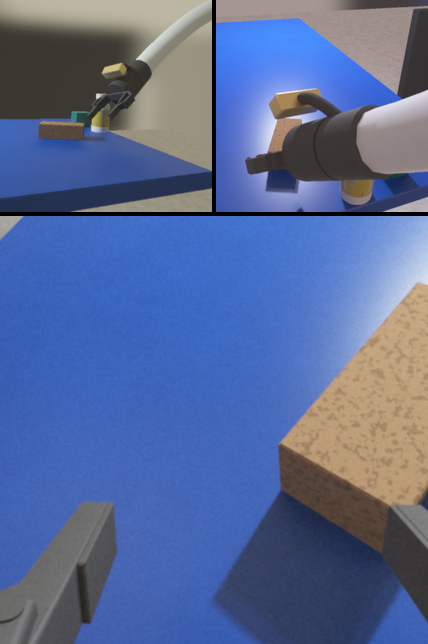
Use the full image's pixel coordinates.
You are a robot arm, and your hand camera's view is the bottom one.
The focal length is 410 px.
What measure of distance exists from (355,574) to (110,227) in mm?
308

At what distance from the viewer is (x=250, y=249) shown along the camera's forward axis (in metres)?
0.275

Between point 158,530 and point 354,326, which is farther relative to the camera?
point 354,326

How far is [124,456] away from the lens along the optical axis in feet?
0.630

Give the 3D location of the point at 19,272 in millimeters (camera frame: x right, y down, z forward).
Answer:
(-147, -119, 307)

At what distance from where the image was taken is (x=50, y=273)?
0.299m

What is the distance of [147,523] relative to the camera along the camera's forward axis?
170mm

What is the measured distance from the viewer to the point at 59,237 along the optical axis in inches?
12.98

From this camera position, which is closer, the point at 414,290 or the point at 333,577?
the point at 333,577

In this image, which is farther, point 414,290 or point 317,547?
point 414,290

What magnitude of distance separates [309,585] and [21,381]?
0.623 feet

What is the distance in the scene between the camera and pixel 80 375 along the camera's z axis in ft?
0.753

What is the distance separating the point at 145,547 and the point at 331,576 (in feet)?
0.235

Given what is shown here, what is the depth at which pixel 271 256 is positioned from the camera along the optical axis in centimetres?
26.6

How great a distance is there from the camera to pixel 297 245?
269mm

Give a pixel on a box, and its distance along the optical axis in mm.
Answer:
[392,413], 142 mm

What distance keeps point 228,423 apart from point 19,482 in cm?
10.3

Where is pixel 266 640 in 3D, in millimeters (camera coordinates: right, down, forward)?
(18, 71, 138)
